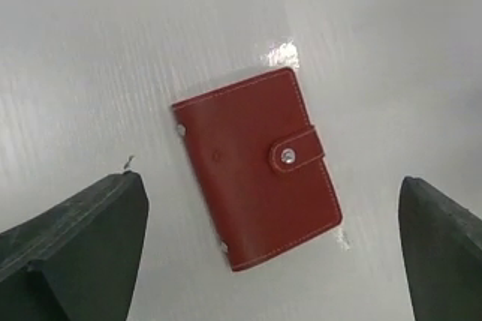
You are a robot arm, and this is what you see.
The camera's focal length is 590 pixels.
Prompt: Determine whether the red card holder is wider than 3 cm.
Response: Yes

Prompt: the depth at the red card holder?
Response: ~34.6 cm

